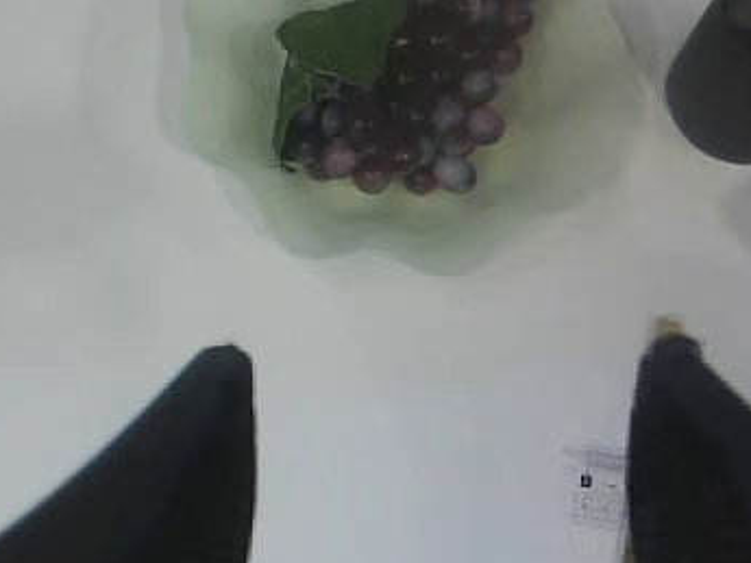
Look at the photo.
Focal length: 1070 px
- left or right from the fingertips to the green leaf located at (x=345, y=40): Left
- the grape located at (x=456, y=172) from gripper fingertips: 0.405 meters
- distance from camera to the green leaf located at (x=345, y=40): 0.522 meters
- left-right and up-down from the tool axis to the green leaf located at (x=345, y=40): Left 0.044 meters, down 0.071 meters
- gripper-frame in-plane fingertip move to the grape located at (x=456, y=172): Right 0.010 meters, down 0.133 meters
